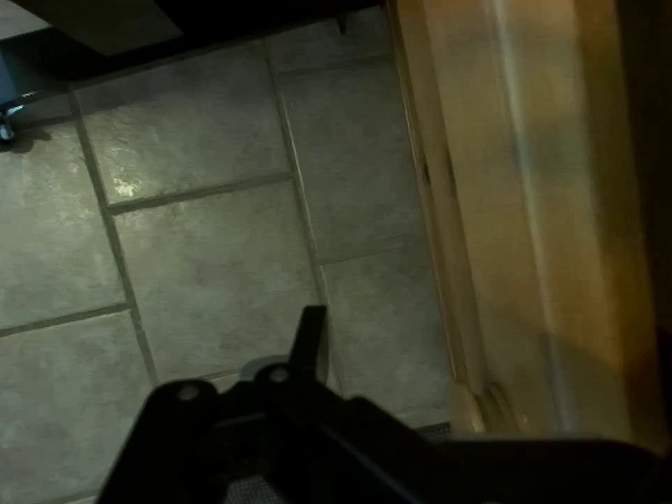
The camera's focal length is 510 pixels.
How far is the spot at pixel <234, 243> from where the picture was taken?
89.7 centimeters
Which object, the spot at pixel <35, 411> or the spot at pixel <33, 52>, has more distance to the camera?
The spot at pixel <35, 411>
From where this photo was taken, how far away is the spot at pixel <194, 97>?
85.8 centimeters
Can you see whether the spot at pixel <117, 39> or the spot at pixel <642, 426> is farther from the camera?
The spot at pixel <117, 39>
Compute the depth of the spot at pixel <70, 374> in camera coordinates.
92.1 centimeters
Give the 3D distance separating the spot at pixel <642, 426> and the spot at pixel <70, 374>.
97.4 centimeters
